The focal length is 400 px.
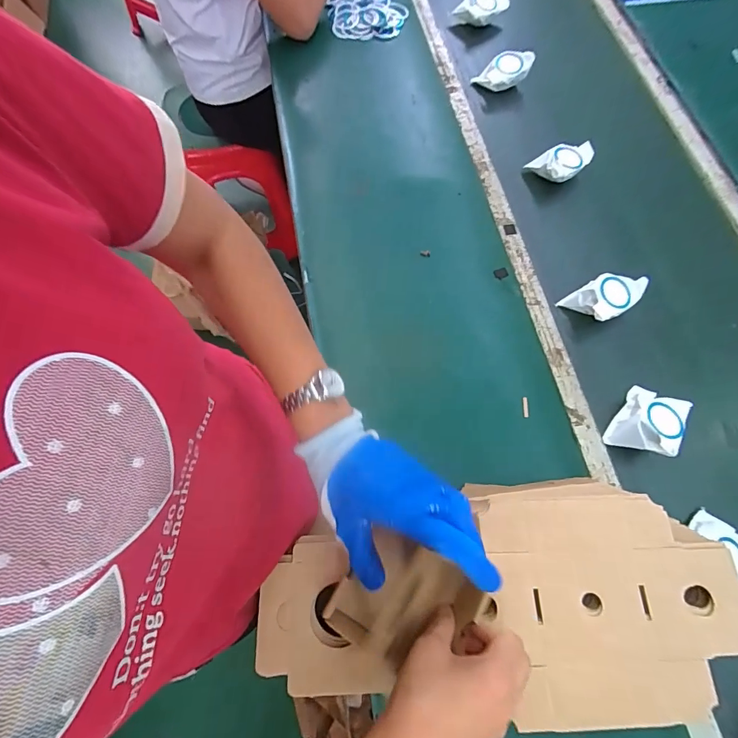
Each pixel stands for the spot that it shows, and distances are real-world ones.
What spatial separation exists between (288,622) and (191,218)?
0.36 meters

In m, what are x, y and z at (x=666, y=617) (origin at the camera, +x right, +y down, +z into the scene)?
(0.286, 0.239, 0.387)

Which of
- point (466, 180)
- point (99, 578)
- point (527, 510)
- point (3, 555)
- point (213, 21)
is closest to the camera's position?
point (3, 555)

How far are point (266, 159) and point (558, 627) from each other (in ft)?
3.92

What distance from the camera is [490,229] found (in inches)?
27.94

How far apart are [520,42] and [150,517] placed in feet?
3.35

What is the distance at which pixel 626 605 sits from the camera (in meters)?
0.39

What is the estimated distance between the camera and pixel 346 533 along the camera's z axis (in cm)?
32.1

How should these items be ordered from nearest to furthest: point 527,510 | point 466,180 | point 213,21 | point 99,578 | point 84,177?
1. point 99,578
2. point 84,177
3. point 527,510
4. point 466,180
5. point 213,21

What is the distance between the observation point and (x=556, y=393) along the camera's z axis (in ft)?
1.99

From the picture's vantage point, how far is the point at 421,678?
0.29 meters

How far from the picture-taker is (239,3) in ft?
2.79

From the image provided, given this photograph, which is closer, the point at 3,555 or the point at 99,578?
the point at 3,555

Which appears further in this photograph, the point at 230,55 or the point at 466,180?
the point at 230,55

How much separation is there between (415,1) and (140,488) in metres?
1.22

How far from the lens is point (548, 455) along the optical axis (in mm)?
564

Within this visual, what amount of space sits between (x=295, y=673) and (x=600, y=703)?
0.27 meters

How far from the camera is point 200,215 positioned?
0.32 metres

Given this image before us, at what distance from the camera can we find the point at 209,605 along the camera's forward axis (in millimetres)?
278

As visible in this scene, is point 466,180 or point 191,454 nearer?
point 191,454

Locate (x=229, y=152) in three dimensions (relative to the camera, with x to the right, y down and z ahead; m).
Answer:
(-0.392, -0.608, 1.130)

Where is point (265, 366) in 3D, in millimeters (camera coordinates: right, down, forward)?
(-93, -2, 364)

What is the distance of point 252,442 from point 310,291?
35.6 cm
